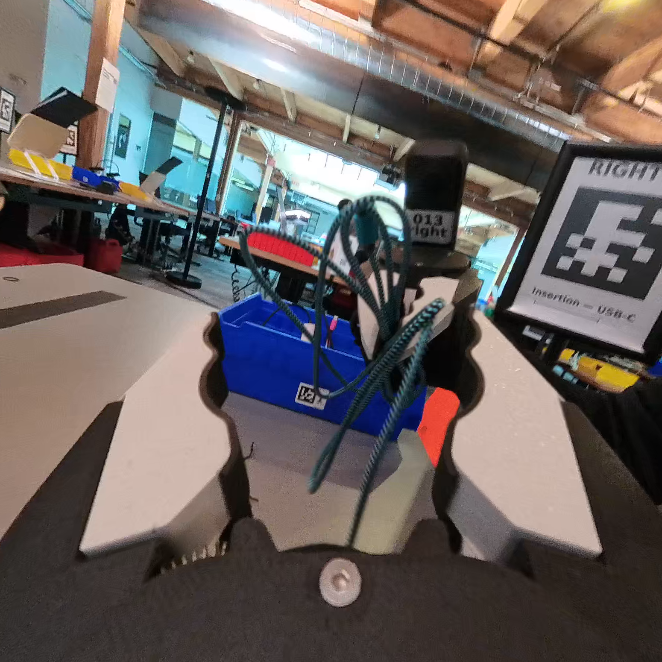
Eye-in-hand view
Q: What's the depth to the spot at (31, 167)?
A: 212.5cm
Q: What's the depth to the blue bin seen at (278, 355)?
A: 43.9cm
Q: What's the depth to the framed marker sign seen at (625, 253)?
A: 53.2cm
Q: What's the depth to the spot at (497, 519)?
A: 5.9cm
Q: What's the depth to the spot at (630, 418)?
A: 37.4cm
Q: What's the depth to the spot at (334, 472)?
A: 36.8cm
